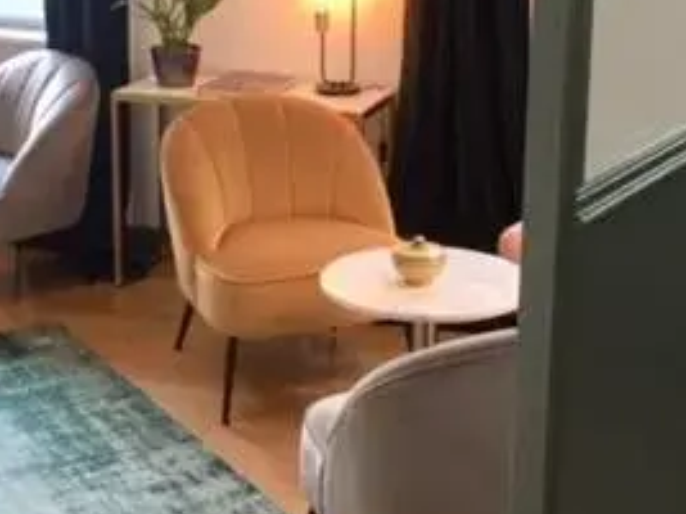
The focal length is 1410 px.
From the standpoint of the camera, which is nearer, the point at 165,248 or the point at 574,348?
the point at 574,348

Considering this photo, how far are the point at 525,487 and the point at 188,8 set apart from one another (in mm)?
3214

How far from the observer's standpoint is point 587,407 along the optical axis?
180 centimetres

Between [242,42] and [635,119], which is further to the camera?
[242,42]

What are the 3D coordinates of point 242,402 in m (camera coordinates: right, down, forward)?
(-0.28, 0.40, 3.99)

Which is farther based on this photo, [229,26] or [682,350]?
[229,26]

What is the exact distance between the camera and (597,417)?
72.0 inches

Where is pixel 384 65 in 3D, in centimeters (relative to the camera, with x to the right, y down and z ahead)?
(14, -65, 474)

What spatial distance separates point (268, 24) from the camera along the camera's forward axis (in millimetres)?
4876

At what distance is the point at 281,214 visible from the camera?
4145mm

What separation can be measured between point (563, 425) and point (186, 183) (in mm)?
2317

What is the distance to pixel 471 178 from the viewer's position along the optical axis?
4493 millimetres

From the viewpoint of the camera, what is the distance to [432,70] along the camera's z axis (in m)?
4.47

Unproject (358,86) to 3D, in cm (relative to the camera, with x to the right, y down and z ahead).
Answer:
(5, -57, 464)

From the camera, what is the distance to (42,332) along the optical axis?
4.52 meters

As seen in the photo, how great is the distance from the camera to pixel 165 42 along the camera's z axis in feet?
15.5

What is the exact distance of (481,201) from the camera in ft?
14.8

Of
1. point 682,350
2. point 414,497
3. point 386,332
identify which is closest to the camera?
point 682,350

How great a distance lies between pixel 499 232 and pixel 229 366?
114 centimetres

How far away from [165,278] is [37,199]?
642mm

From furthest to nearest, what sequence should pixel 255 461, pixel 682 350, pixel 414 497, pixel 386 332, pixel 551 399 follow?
pixel 386 332 > pixel 255 461 > pixel 414 497 > pixel 682 350 > pixel 551 399

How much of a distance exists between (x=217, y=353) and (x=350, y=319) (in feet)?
2.72

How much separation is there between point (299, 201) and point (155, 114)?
1.10 meters
